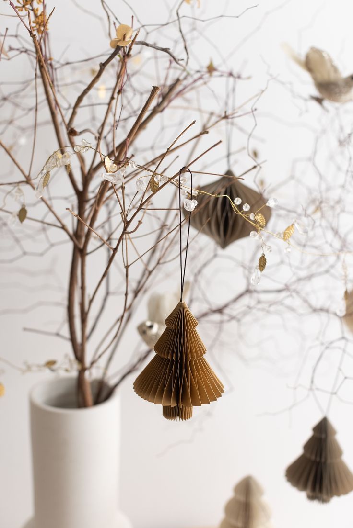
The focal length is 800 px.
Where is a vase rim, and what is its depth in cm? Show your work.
Pixel: (60, 390)
Edges: (29, 393), (114, 401)
Size in the image = √((114 − 29)² + (401 − 393)²) = 85 px
Actual size ≈ 6.0 cm
Distance = focal length × actual size / size in the image = 800 × 6.0 / 85 = 56.5 cm
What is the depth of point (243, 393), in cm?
65.6
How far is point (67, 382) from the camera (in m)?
0.573
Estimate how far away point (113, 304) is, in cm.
62.1
